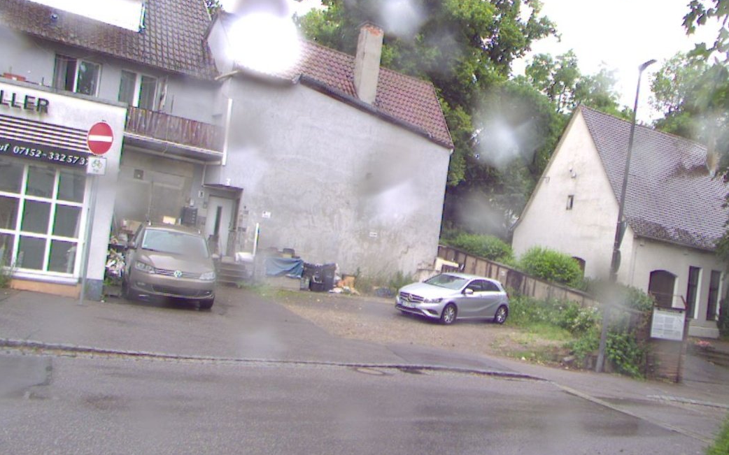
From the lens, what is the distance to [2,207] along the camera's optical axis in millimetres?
14305

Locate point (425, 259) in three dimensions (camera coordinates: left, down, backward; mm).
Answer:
(-2535, 1295, -28411)

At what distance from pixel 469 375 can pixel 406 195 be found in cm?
1551

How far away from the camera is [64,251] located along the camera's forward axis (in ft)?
48.0

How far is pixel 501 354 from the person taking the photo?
668 inches

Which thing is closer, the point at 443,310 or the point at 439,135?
the point at 443,310

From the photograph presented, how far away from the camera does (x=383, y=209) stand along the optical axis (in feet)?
91.0

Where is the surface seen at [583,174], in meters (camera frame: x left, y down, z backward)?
(-10.71, -2.51, -32.93)

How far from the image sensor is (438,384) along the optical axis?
11.1 m

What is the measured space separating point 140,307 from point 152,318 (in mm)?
1967

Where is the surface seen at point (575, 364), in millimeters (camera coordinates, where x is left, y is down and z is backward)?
(-5563, 3468, -17510)

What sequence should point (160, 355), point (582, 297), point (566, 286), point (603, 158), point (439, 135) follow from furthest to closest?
1. point (603, 158)
2. point (439, 135)
3. point (566, 286)
4. point (582, 297)
5. point (160, 355)

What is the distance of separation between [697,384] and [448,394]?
1240 centimetres

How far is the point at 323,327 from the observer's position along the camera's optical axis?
1594cm

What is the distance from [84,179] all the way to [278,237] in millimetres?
11709

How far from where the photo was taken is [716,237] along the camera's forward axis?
31924mm

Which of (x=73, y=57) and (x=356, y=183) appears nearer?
(x=73, y=57)

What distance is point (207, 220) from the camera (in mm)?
26423

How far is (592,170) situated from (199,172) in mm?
18006

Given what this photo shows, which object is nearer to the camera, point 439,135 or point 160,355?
point 160,355

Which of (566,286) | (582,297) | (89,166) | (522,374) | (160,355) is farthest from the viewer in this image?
(566,286)

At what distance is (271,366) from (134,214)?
53.1 feet

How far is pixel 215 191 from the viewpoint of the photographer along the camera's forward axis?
2639 centimetres
